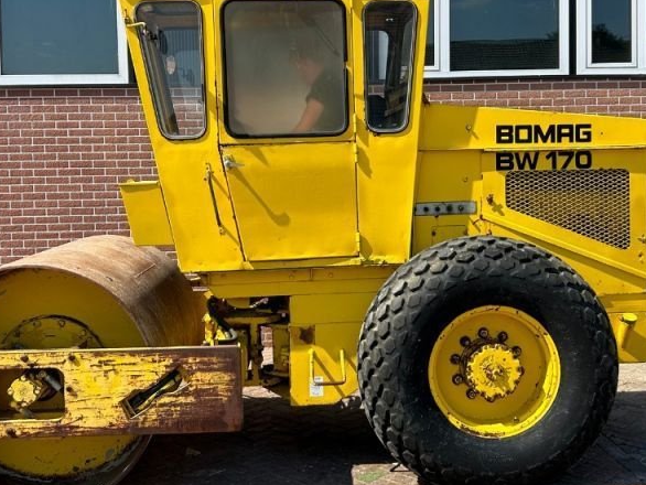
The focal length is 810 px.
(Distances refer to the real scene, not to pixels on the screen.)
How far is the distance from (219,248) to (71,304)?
0.83m

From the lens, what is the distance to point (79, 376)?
3881 millimetres

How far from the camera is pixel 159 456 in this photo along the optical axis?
4.80 metres

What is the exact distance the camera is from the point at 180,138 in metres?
4.12

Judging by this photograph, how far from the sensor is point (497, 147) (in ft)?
14.5

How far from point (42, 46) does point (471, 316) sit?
5178 millimetres

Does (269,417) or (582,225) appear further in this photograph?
(269,417)

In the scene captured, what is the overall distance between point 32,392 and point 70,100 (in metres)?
4.03

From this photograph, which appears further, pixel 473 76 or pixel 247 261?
pixel 473 76

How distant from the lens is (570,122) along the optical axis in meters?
4.48

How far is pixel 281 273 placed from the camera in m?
4.29

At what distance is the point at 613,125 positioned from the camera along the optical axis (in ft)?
14.7

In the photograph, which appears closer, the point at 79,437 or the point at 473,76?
the point at 79,437

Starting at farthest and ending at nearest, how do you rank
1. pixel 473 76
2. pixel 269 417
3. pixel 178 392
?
pixel 473 76
pixel 269 417
pixel 178 392

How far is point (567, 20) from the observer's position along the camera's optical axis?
7553 millimetres

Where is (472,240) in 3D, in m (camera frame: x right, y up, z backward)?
(0.75, 0.01, -4.07)

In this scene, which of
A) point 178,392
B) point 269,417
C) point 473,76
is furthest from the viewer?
point 473,76

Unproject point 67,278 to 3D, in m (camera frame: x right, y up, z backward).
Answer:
(-1.32, -0.18, -4.21)

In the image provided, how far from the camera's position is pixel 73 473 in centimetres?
415

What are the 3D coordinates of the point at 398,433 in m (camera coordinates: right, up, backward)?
(0.36, -0.92, -3.95)

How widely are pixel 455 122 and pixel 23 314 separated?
8.21 feet

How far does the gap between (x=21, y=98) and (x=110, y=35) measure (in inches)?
38.8

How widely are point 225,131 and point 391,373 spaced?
4.79ft
